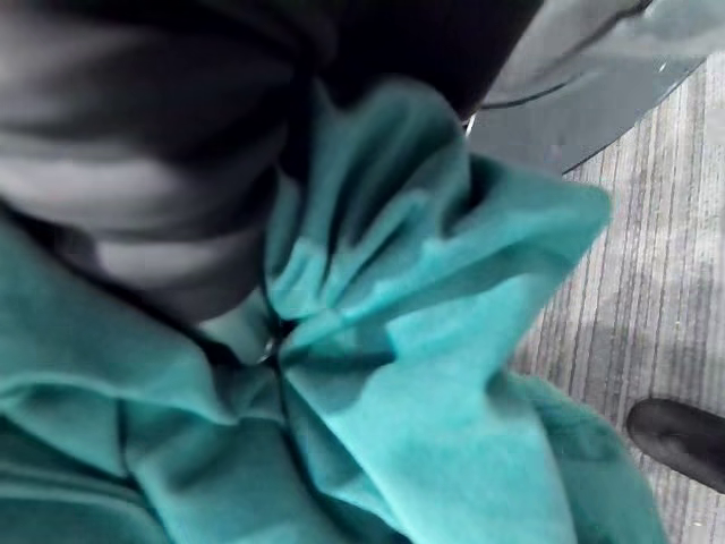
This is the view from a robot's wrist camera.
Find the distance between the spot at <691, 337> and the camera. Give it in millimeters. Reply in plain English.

356 millimetres.

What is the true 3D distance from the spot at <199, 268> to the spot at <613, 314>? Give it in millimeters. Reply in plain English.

459 millimetres

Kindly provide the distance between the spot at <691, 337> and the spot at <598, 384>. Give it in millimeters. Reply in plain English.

roughly 97 millimetres

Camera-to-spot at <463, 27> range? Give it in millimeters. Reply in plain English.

67 millimetres or so.

